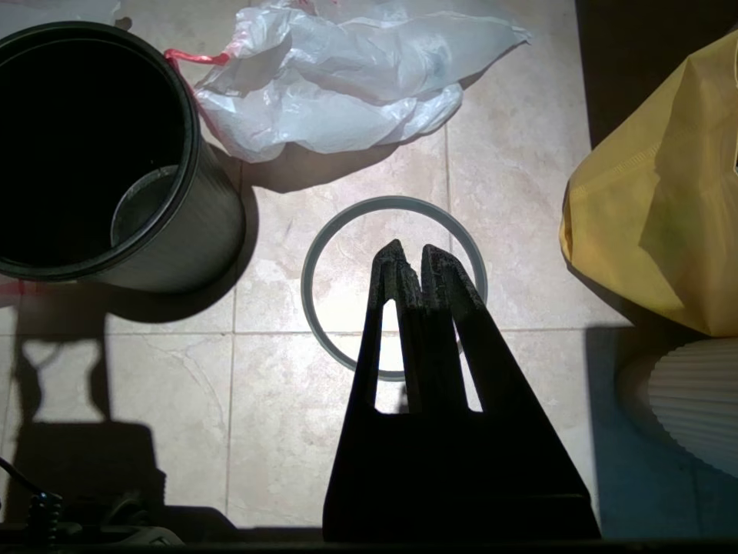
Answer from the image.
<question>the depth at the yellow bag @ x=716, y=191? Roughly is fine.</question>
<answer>Roughly 0.42 m.</answer>
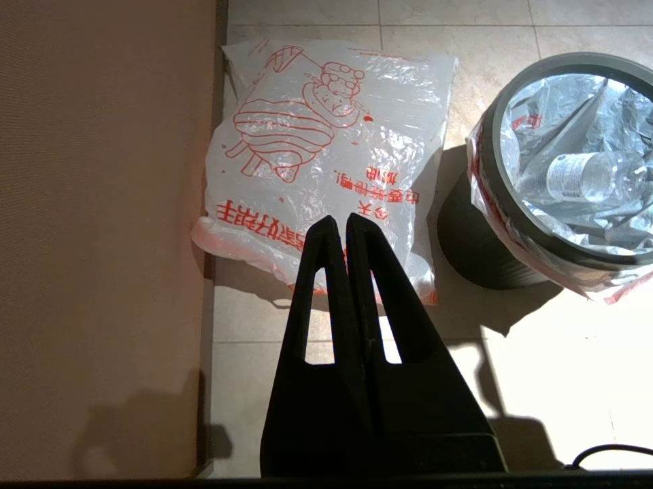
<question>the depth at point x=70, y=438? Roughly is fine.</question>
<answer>Roughly 0.29 m.</answer>
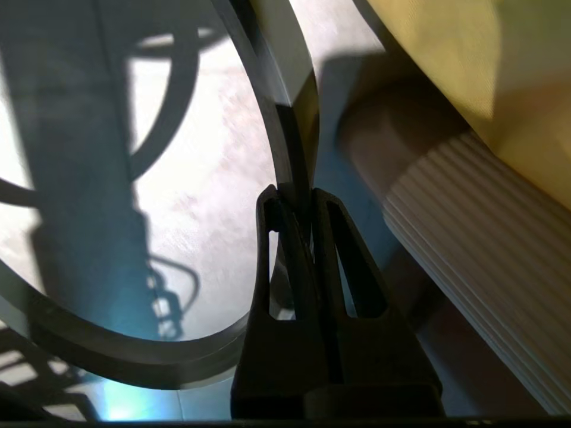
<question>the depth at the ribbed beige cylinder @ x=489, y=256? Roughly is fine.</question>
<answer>Roughly 0.28 m.</answer>
